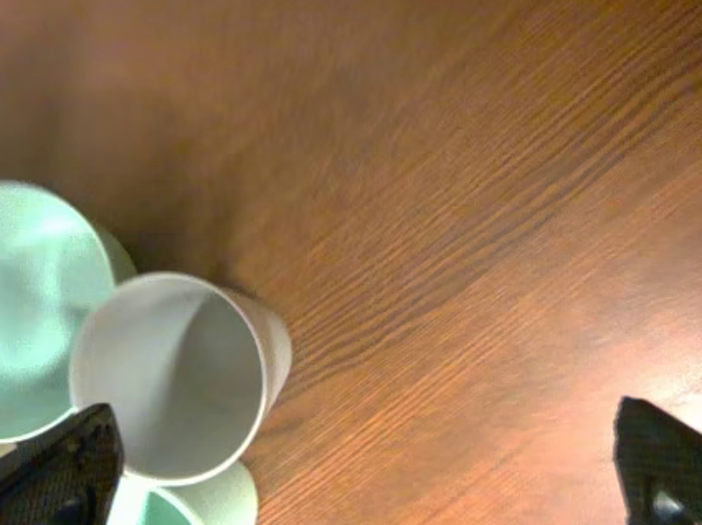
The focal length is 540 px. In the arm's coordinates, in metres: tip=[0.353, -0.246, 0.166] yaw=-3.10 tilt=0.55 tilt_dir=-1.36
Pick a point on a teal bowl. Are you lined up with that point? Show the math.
Teal bowl: pixel (9, 266)
Spot straight below the gripper: (394, 345)
Offset right in the picture ≈ -0.212 m
Offset up in the picture ≈ 0.040 m
Picture right, in the arm's axes = (cos(yaw), sin(yaw)) = (cos(-3.10), sin(-3.10)) = (-0.999, -0.042)
Picture up, in the arm's axes = (-sin(yaw), cos(yaw)) = (0.042, -0.999)
Move = offset right × picture right + offset up × picture up = -0.212 × (-0.999, -0.042) + 0.040 × (0.042, -0.999) = (0.213, -0.031) m
New position = tip + move = (0.353, -0.246) + (0.213, -0.031) = (0.566, -0.277) m
Length of the move = √(0.213² + (-0.031)²) = 0.215 m
Lined up (within 0.02 m)? 0.215 ≥ 0.02, so no
